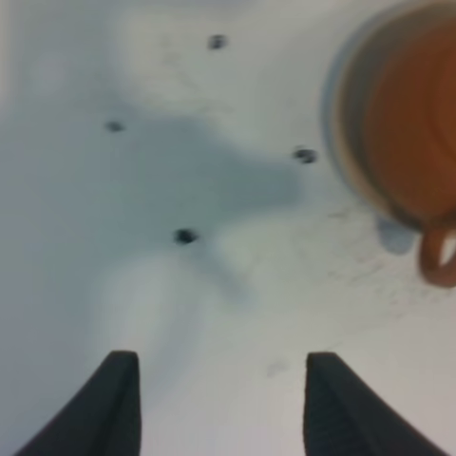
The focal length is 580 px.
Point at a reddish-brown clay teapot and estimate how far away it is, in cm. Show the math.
Pixel: (437, 121)
Edges: (436, 28), (436, 284)
Size in pixels = 284 − 28 = 256 px
True size ≈ 10.1 cm
Depth = focal length × true size / size in pixels = 580 × 10.1 / 256 = 22.9 cm
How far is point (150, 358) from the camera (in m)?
0.28
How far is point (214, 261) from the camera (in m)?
0.28
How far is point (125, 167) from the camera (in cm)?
28.2
